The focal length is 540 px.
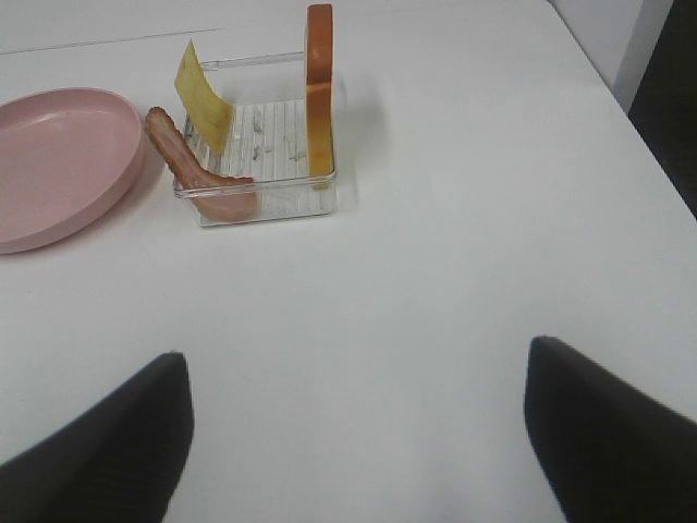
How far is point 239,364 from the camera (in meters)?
0.38

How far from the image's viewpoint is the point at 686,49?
1.72 metres

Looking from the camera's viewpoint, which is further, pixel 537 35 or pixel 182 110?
pixel 537 35

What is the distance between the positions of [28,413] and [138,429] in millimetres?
342

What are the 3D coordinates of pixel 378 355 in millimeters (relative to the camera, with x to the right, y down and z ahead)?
(21, 78, 377)

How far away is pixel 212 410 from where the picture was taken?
36.1 cm

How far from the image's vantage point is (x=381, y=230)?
0.45 m

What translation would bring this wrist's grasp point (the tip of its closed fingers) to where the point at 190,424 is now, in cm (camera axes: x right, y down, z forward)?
(-3.9, 0.0, 0.3)

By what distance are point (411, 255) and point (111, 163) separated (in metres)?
0.30

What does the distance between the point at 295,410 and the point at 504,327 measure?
0.15 m

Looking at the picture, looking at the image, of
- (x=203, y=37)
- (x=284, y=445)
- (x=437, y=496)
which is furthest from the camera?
(x=203, y=37)

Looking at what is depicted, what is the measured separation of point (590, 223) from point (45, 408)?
42.5cm

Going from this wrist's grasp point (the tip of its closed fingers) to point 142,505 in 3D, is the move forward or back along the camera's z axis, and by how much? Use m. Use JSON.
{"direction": "back", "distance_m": 0.024}

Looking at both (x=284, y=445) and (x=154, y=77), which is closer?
(x=284, y=445)

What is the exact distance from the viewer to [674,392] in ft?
1.14

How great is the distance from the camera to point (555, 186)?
47.1cm

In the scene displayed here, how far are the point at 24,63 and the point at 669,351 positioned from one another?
723 mm

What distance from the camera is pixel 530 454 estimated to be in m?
0.33

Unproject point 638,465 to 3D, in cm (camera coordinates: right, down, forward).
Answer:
(4.3, 3.3, 8.1)

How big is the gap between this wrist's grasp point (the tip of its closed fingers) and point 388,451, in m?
0.24

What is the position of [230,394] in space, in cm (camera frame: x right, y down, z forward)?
(-7.9, 10.2, 36.7)

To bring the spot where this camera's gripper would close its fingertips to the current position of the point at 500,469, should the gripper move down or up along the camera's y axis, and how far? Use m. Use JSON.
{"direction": "down", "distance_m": 0.094}

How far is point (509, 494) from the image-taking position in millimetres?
314

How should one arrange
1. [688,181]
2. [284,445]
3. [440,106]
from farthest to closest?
[688,181] > [440,106] > [284,445]

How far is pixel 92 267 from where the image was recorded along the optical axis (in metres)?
0.45

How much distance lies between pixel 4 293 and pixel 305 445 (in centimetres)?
27.9
